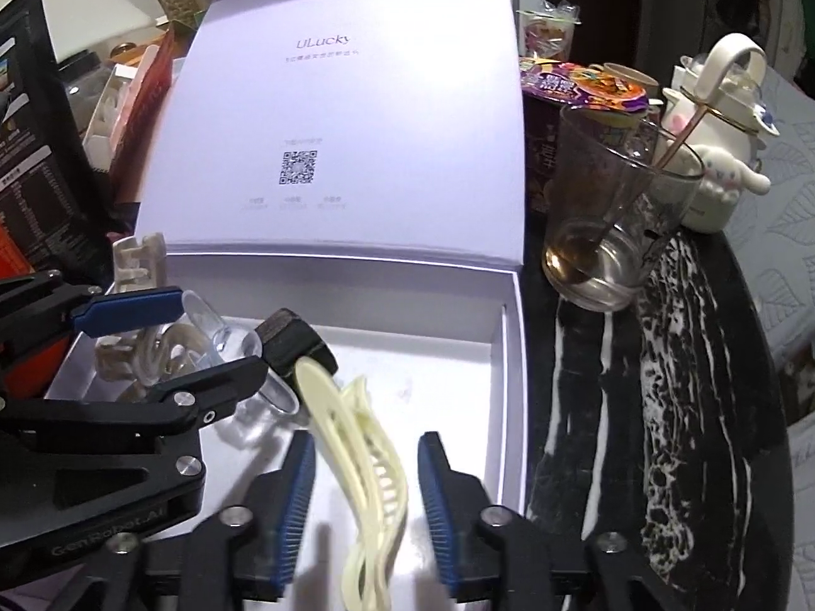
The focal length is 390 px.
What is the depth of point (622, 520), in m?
0.142
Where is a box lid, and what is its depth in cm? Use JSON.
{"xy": [337, 117], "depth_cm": 17.7}
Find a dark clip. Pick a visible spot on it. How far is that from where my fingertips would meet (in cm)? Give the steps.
Where the fingertips would meet: at (369, 446), depth ~ 12.9 cm
Dark clip: at (292, 344), depth ~ 17.2 cm
Forward = object depth - fingertip depth = 17.2 - 12.9 = 4.3 cm
Right of the fingertips ~ -3.4 cm
Down from the fingertips ~ -3.4 cm
Total distance = sqrt(forward**2 + right**2 + down**2) = sqrt(4.3**2 + (-3.4)**2 + (-3.4)**2) = 6.5 cm
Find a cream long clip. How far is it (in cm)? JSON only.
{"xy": [374, 489], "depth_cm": 14.5}
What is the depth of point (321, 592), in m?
0.141
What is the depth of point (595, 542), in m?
0.067
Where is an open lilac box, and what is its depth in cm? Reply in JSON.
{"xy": [510, 363], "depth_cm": 15.5}
